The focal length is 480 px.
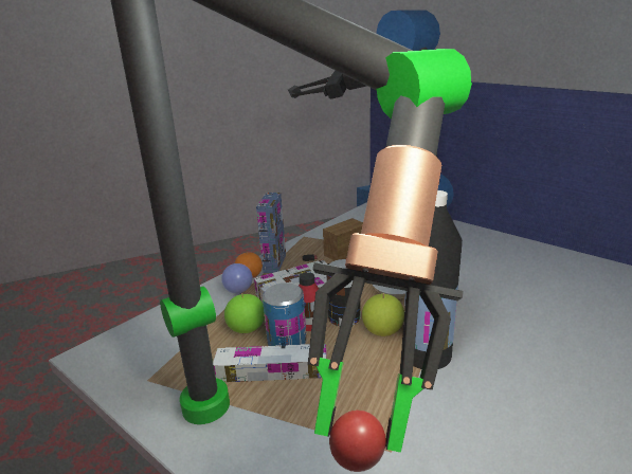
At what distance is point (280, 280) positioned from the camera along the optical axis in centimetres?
103.8

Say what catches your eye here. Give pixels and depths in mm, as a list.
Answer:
- ball (357, 440): 316 mm
- box (265, 363): 806 mm
- can (285, 314): 844 mm
- block (340, 238): 1164 mm

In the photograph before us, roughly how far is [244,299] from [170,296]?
26.7 centimetres

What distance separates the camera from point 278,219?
3.771ft

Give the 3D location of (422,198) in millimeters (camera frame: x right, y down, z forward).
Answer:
(80, -29, 351)

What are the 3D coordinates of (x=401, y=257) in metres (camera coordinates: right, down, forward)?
(0.062, 0.015, 0.339)

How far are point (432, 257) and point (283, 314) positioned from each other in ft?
1.77

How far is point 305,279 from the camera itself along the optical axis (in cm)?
90.1

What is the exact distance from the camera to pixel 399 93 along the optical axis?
38.5cm

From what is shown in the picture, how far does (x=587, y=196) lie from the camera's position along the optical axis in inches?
43.79

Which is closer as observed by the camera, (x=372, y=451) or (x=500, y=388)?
(x=372, y=451)

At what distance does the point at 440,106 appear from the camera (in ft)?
1.25

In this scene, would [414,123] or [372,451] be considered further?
[414,123]

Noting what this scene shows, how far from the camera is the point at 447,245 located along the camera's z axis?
0.72m

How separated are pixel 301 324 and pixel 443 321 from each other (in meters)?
0.56

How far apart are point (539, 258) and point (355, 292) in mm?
965

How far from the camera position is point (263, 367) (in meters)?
0.81
